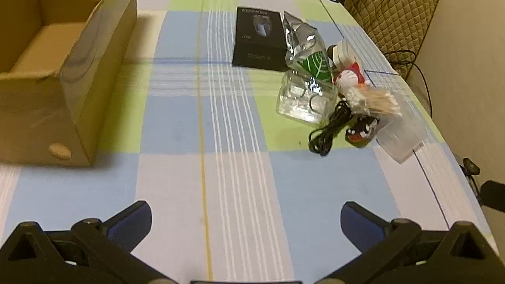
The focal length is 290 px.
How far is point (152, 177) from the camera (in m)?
0.288
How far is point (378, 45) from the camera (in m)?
0.916
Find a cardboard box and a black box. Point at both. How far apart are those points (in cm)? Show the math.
Cardboard box: pixel (29, 101), depth: about 19.4 cm
Black box: pixel (259, 33), depth: about 42.8 cm
Gap across the image: about 24.1 cm
Depth gap = 42.8 - 19.4 = 23.4 cm
Distance = sqrt(gap across the image^2 + depth gap^2) = sqrt(24.1^2 + 23.4^2) = 33.6 cm
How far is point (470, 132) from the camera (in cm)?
75.5
